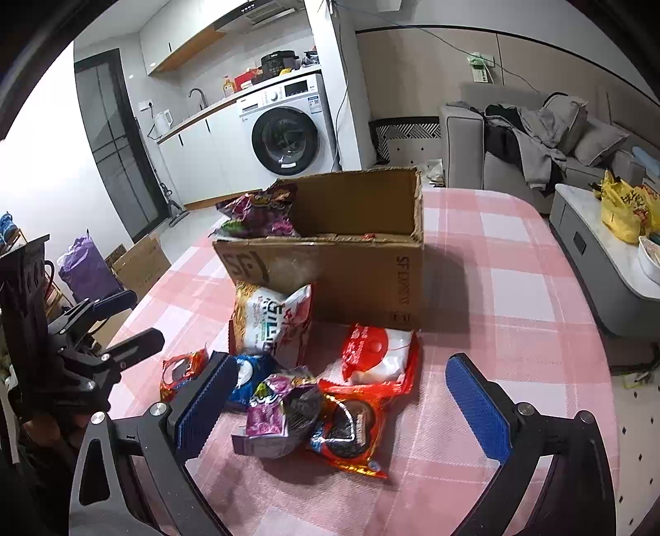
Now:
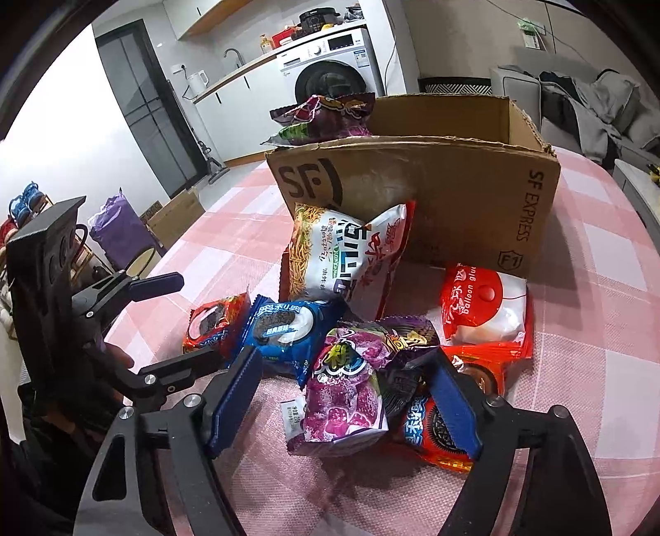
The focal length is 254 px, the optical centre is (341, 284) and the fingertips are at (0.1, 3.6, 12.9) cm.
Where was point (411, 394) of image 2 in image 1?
[315, 418]
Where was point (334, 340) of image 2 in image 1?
[261, 381]
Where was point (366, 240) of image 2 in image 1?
[282, 314]
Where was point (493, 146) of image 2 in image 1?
[366, 243]
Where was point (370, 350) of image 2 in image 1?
[278, 387]
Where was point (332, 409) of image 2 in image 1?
[261, 424]
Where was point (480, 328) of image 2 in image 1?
[367, 373]
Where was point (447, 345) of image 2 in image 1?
[344, 385]
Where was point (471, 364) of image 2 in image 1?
[357, 399]
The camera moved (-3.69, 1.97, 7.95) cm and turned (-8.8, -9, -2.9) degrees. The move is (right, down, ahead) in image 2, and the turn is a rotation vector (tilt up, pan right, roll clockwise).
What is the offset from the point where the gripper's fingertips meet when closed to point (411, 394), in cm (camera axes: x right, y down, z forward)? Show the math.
Match in image 1: (315, 418)
Lens distortion: too large to triangulate
Estimated depth ≈ 12.2 cm
Right of the camera ≈ 3.7 cm
Down from the camera ≈ 5.8 cm
From the fingertips = (right, down, depth) - fingertips = (3.7, 5.8, 12.2) - (0.1, 3.6, 12.9) = (3.6, 2.2, -0.7) cm
Is that point where the fingertips would close? no
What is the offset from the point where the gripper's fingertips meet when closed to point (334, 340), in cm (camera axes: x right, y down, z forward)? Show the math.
Match in image 1: (261, 381)
Lens distortion: too large to triangulate
Estimated depth ≈ 13.0 cm
Right of the camera = (x - centre x) × depth / focal length = (334 - 341) × 13.0 / 254 = -0.4 cm
Down from the camera = (y - centre y) × depth / focal length = (340 - 284) × 13.0 / 254 = 2.9 cm
From the fingertips = (right, down, depth) - fingertips = (-0.4, 2.9, 13.0) - (0.1, 3.6, 12.9) = (-0.5, -0.7, 0.1) cm
Is that point where the fingertips would close? yes
